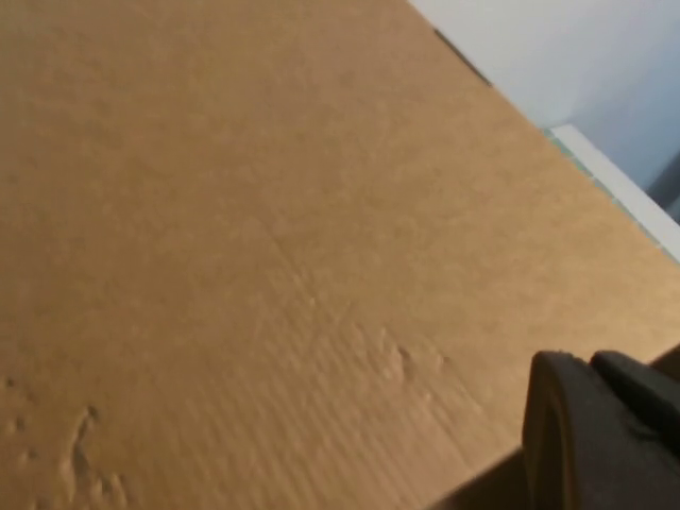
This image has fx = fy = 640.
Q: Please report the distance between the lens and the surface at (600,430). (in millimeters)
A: about 87 millimeters
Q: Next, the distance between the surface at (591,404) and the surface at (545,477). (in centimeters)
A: about 1.8 centimeters
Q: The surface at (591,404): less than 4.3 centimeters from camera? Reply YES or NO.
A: NO
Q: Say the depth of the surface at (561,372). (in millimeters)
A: about 105 millimeters
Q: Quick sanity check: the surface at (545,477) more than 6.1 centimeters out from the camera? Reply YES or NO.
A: YES
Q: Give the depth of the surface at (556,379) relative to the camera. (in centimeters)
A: about 10.3 centimeters
